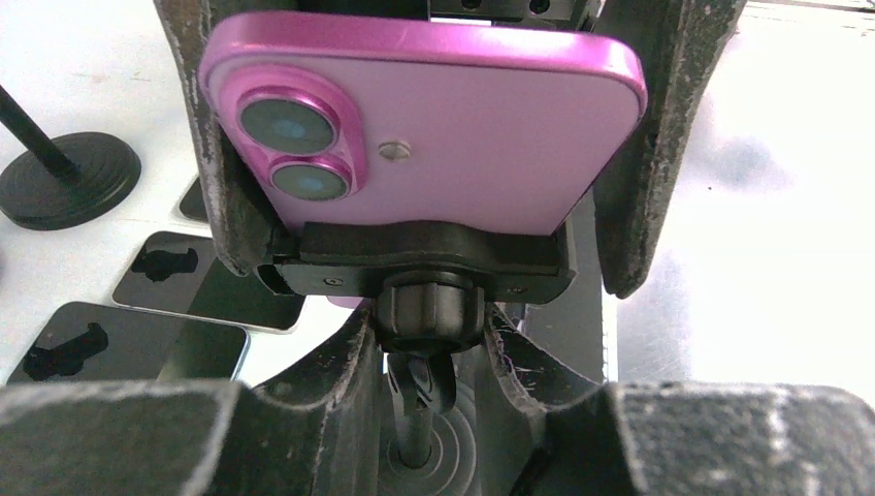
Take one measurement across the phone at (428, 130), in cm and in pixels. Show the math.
Physical size ≈ 6.6 cm
Edge pixels: (218, 116), (619, 144)
Apparent size = √((619 - 218)² + (144 - 116)²) = 402 px
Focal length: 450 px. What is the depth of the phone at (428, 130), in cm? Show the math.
Depth = focal length × physical size / apparent size = 450 × 6.6 / 402 = 7.4 cm
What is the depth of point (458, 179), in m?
0.087
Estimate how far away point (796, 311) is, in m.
0.344
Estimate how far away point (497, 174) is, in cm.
8.5
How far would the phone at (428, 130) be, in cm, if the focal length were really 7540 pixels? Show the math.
Depth = focal length × physical size / apparent size = 7540 × 6.6 / 402 = 123.8 cm
